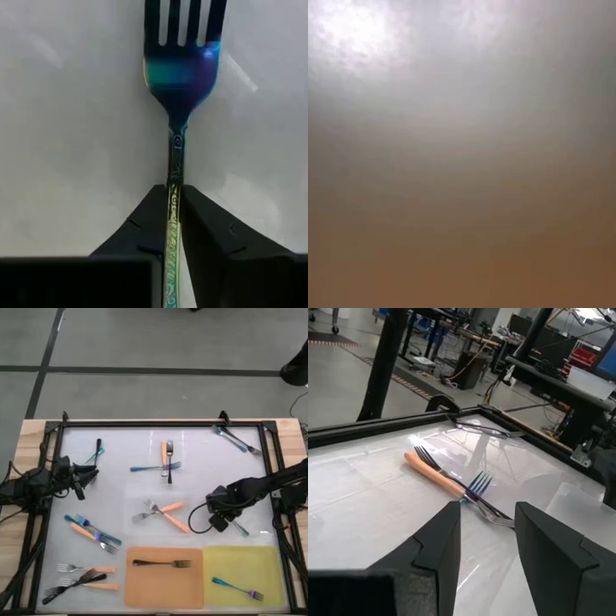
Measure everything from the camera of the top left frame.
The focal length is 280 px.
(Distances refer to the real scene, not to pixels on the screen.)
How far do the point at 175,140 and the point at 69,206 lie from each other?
5.5 cm

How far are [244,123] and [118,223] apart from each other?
6.8 centimetres

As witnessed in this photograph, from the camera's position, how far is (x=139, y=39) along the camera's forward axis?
10.0 cm

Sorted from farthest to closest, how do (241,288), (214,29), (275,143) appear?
(275,143) → (214,29) → (241,288)

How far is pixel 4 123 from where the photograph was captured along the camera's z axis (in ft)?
0.359

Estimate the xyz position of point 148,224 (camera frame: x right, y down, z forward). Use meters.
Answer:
(-0.001, 0.018, 0.072)

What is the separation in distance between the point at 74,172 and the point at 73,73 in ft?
0.130

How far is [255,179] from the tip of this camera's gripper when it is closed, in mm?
35

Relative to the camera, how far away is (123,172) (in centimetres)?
11.6

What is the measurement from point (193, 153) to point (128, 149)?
0.026m

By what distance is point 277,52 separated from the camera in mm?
102

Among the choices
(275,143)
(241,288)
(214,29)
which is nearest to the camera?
(241,288)

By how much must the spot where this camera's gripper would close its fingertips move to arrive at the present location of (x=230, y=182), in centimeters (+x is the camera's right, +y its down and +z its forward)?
(2.2, -0.6, 0.9)

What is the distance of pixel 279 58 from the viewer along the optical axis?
103 mm

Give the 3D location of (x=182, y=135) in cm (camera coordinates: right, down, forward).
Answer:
(1.1, -0.7, 10.4)

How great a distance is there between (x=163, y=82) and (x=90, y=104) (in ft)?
0.097

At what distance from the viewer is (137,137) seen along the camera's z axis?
0.111 metres

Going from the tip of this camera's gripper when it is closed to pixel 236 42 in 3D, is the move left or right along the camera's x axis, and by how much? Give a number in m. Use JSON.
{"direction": "right", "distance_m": 0.020}

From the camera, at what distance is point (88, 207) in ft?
0.397

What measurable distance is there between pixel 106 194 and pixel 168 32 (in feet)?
0.223

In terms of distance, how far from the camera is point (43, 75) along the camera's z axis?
0.104m

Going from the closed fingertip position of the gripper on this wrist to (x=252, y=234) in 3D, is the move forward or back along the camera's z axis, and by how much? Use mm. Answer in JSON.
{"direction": "back", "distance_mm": 40}

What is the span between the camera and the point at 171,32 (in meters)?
0.093

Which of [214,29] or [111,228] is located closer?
[214,29]

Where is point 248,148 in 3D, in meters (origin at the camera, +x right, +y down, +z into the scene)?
(0.038, -0.002, 0.113)

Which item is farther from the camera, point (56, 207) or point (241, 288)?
point (56, 207)
